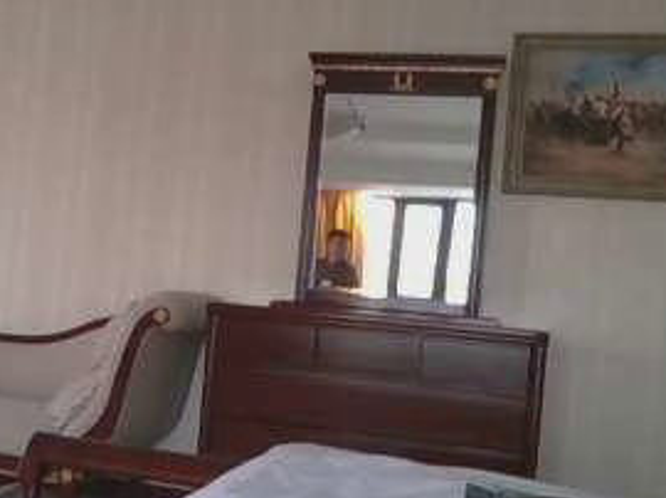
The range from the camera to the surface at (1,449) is 3.14 m.
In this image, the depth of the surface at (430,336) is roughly 3.22 m.
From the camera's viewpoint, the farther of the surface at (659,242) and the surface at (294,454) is the surface at (659,242).
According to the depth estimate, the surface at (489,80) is 3.62 m from the camera.
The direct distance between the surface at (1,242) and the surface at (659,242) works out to 2.51 m.
